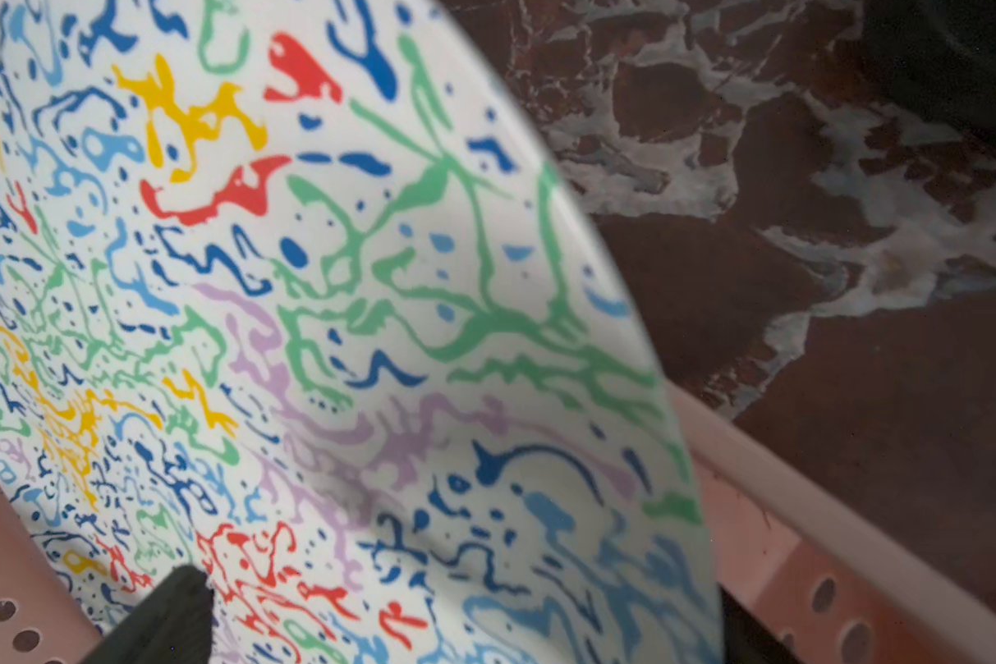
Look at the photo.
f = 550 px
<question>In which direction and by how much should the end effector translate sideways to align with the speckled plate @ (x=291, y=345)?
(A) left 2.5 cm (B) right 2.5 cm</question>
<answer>A</answer>
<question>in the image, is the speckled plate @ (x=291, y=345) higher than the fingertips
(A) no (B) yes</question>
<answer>B</answer>
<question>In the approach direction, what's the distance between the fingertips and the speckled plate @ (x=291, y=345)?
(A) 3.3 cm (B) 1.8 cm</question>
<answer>B</answer>
